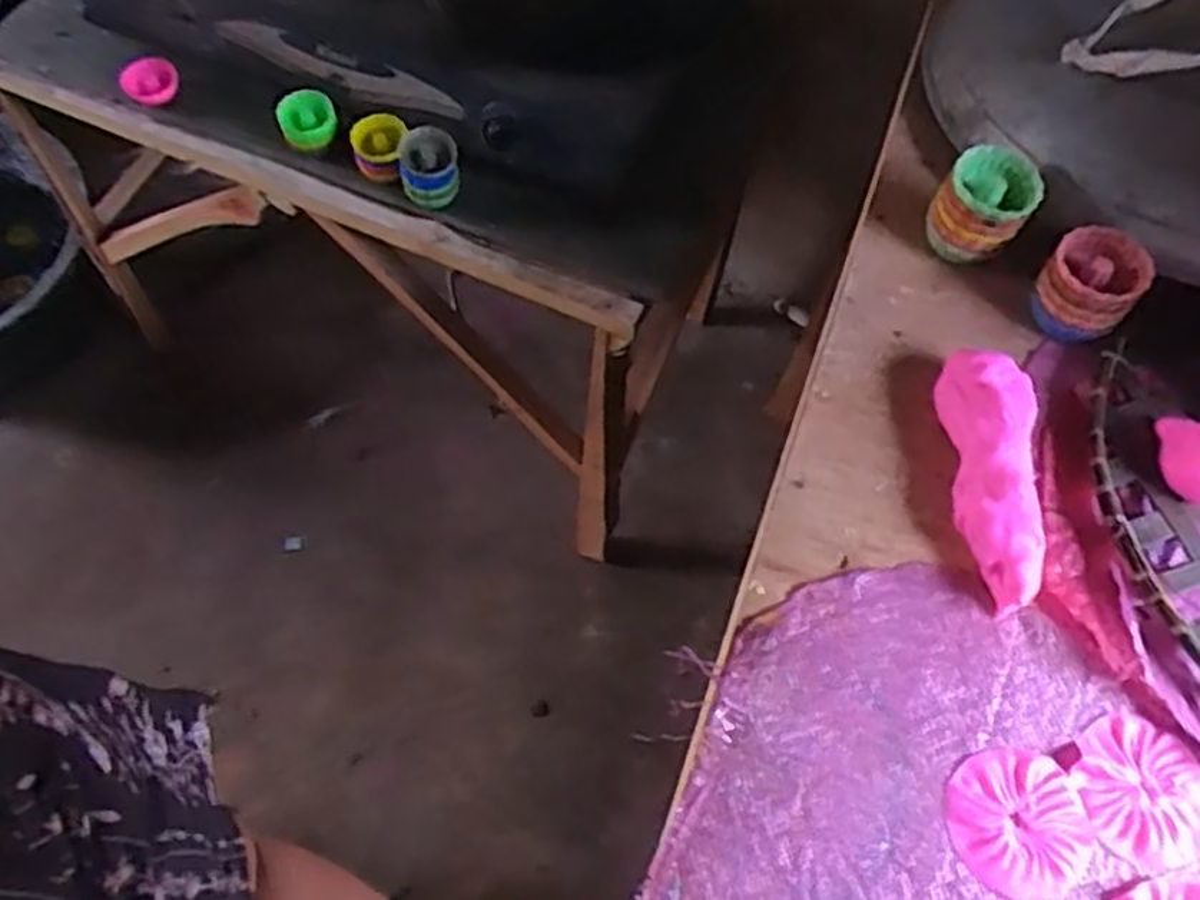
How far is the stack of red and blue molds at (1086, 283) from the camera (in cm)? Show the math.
Opposite edges: (1126, 232), (1055, 338)
Real size ≈ 8.9 cm
Size in pixels = √((1126 - 1055)² + (338 - 232)²) = 128 px
Focal length ≈ 920 px
Depth = focal length · real size / size in pixels = 920 · 8.9 / 128 = 64.0 cm
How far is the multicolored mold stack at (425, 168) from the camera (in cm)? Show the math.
Opposite edges: (429, 125), (430, 210)
Real size ≈ 9.5 cm
Size in pixels = √((430 - 429)² + (210 - 125)²) = 85 px
Depth = focal length · real size / size in pixels = 920 · 9.5 / 85 = 102.8 cm
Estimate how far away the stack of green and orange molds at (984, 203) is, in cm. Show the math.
Opposite edges: (1020, 152), (941, 258)
Real size ≈ 9.6 cm
Size in pixels = √((1020 - 941)² + (258 - 152)²) = 132 px
Depth = focal length · real size / size in pixels = 920 · 9.6 / 132 = 66.9 cm
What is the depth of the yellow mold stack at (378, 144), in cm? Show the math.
Opposite edges: (378, 112), (378, 183)
Real size ≈ 8.0 cm
Size in pixels = 183 - 112 = 71 px
Depth = focal length · real size / size in pixels = 920 · 8.0 / 71 = 103.7 cm
